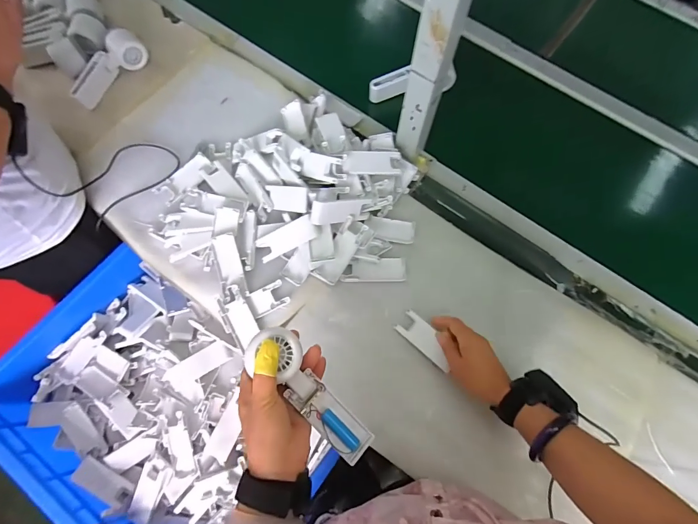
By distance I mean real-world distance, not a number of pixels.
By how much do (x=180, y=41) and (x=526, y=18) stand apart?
2.428ft

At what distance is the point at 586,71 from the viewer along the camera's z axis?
0.930 metres

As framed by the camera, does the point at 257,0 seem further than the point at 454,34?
Yes

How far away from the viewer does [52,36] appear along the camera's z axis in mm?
701

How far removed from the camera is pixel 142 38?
74.5 centimetres

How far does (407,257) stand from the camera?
59.1 centimetres

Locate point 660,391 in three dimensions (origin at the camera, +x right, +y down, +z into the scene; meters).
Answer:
(0.462, 0.191, 0.537)

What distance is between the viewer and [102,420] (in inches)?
25.16

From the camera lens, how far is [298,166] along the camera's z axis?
574mm

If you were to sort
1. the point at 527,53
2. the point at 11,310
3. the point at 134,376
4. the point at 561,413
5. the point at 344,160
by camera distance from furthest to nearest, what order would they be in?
1. the point at 11,310
2. the point at 527,53
3. the point at 134,376
4. the point at 344,160
5. the point at 561,413

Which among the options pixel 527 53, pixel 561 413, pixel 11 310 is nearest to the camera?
pixel 561 413

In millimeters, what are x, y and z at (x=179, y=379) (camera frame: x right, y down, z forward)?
(-283, 196, 604)

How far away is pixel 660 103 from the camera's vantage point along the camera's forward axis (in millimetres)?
865

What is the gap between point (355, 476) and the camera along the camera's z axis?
61.8 centimetres

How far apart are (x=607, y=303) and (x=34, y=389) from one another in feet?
3.173

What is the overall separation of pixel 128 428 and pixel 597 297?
802 millimetres

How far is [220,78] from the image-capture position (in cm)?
72.8

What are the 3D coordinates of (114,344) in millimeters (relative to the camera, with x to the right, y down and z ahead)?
(-437, 153, 674)

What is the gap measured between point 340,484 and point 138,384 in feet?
1.317

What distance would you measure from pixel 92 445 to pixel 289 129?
633 mm

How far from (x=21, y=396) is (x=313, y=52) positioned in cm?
89.9

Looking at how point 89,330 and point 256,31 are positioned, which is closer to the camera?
point 89,330
